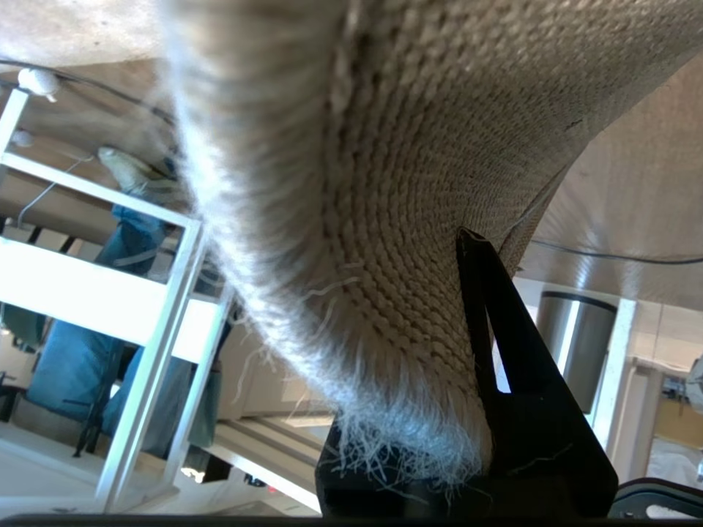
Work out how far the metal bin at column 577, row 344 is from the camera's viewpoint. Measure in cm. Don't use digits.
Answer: one hundred thirty-four centimetres
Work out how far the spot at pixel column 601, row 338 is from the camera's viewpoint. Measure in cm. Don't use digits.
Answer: one hundred thirty-one centimetres
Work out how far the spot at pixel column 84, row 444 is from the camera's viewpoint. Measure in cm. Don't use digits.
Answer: one hundred twenty-three centimetres
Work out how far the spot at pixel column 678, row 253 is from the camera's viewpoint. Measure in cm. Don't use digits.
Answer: seventy-seven centimetres
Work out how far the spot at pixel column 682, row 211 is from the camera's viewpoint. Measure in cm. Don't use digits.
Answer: sixty-two centimetres
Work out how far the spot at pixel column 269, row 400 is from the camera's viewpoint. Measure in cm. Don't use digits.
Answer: two hundred thirty-five centimetres
